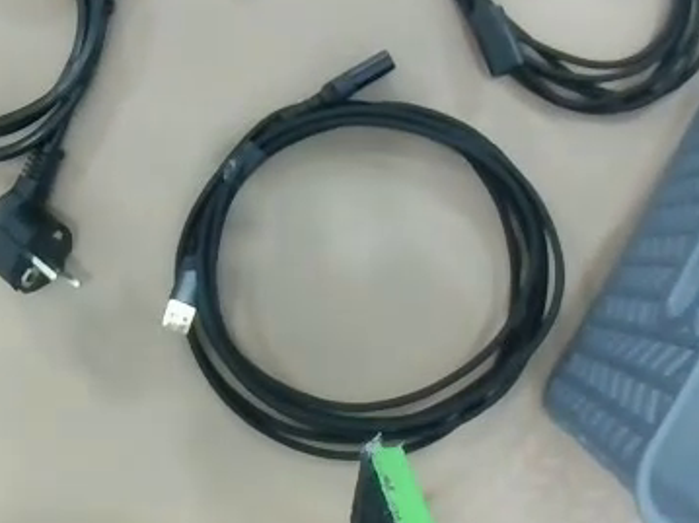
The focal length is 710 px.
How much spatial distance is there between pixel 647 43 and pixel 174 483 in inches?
12.87

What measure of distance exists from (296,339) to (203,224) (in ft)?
0.23

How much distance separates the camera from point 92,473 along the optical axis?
0.32 metres

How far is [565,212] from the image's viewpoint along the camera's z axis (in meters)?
0.34

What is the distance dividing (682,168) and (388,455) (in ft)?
0.86

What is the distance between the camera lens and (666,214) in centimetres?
31.3

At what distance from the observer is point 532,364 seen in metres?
0.34

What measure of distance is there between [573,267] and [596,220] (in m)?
0.03

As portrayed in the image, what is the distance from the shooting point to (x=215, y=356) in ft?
1.06

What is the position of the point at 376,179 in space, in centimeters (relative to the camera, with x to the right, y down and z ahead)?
(1.3, -3.8, 32.8)

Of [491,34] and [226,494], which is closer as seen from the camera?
[491,34]

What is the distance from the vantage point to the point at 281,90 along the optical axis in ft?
1.06

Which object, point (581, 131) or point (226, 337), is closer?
point (226, 337)

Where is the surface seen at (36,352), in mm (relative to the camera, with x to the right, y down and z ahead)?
(-150, 44, 316)

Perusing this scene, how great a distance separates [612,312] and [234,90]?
0.20m

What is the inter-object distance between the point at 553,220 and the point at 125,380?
220 mm

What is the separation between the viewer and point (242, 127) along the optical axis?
0.32 metres

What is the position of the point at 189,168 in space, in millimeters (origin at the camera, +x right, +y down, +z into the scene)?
(-73, -43, 320)

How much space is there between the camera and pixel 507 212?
1.083 feet

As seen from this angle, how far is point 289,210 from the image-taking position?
1.065 ft

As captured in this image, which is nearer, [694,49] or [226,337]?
[226,337]
